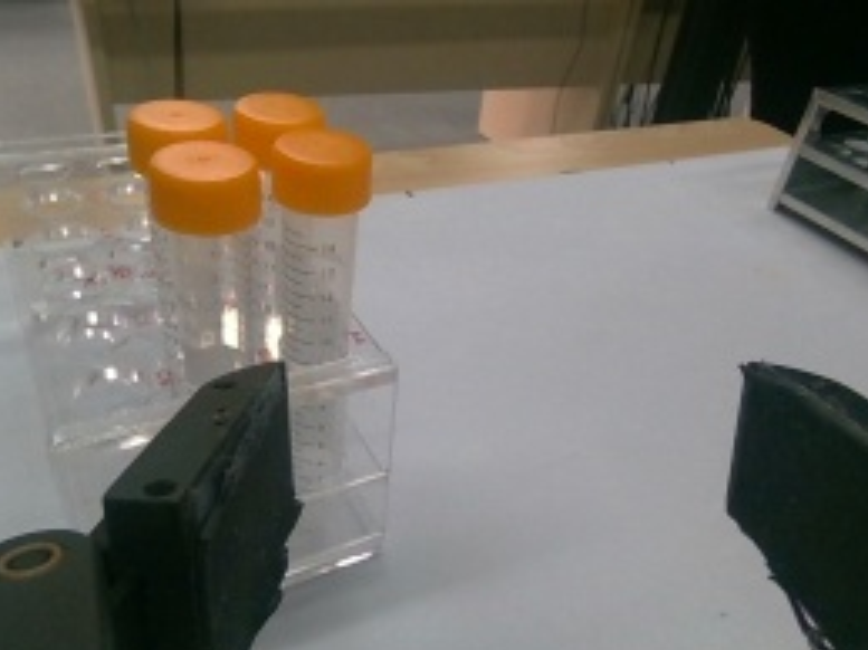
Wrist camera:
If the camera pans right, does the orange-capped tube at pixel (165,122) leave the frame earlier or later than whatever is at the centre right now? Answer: earlier
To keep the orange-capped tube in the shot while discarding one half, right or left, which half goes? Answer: right
